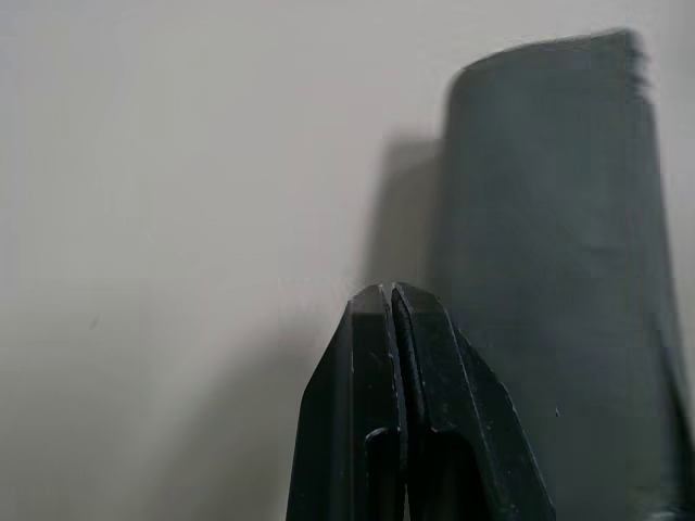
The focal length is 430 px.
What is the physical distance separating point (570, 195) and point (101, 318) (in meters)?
0.144

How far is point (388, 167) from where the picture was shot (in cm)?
16.1

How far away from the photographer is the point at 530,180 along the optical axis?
0.363 feet

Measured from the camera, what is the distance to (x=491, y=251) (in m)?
0.107

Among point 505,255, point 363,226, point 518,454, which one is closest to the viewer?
point 518,454

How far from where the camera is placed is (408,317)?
0.074 m

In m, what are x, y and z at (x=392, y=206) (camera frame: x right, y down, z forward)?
(0.016, -0.020, 0.155)

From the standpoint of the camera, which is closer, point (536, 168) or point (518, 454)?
point (518, 454)

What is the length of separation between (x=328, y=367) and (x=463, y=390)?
2.1cm

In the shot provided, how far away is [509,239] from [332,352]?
0.059m

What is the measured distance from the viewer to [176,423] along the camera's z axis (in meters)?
0.120

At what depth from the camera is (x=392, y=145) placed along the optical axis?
164 mm

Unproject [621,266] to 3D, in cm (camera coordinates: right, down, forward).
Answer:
(6.4, 0.1, 10.0)

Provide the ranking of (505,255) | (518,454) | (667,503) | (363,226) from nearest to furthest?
(518,454)
(667,503)
(505,255)
(363,226)

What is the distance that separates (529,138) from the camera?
11.5cm

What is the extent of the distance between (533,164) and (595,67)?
0.127 ft

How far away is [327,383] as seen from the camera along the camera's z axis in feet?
0.213

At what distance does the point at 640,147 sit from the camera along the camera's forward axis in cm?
11.6

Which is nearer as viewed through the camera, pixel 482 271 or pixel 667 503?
pixel 667 503

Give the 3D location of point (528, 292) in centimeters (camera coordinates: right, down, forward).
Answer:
(4.2, 0.7, 10.0)

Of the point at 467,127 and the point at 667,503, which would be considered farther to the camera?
the point at 467,127
